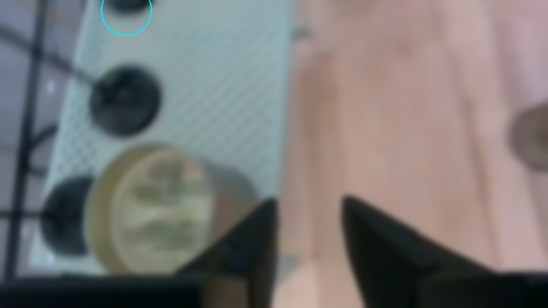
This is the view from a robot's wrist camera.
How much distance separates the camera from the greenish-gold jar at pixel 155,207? ~6.4 in
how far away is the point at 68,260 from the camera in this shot ~10.0 in
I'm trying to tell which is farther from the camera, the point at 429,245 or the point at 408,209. the point at 408,209
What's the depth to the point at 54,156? ~11.1 in
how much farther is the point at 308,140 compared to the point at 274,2 ~4.3 in
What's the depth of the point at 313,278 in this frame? ~13.5 in
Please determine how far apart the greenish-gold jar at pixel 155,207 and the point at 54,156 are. ~7.4 in
